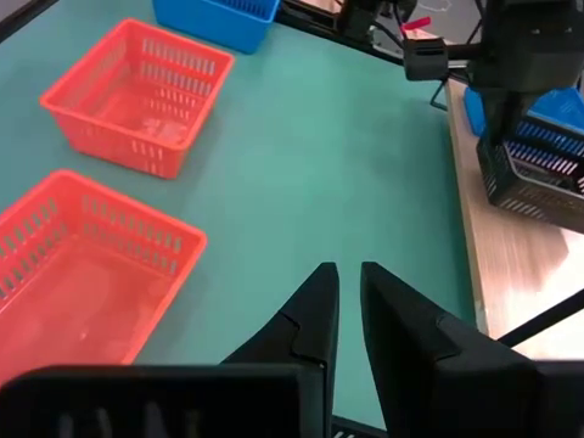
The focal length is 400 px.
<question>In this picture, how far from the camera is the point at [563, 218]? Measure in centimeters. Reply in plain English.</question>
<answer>Close to 37.1cm.</answer>
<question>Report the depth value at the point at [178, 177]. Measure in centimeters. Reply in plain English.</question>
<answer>The point at [178, 177] sits about 36.9cm away.</answer>
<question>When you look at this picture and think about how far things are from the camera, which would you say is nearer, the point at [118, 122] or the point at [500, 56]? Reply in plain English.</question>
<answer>That's the point at [500, 56].</answer>
